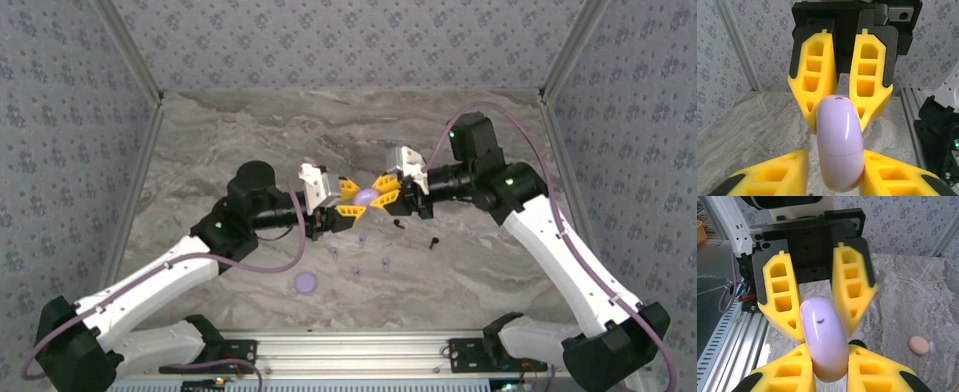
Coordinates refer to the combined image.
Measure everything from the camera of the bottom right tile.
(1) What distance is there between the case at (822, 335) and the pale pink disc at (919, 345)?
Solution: 43.5 centimetres.
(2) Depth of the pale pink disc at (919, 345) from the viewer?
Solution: 41.5 centimetres.
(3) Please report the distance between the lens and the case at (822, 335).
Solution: 7.2 centimetres.
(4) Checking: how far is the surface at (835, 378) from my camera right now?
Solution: 7.7 centimetres.
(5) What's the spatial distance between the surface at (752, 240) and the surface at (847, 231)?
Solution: 7.5 centimetres.
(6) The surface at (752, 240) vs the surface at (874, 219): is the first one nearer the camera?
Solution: Yes.
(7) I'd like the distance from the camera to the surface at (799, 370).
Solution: 7.2 centimetres.
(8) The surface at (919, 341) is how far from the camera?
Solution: 42.2 centimetres.
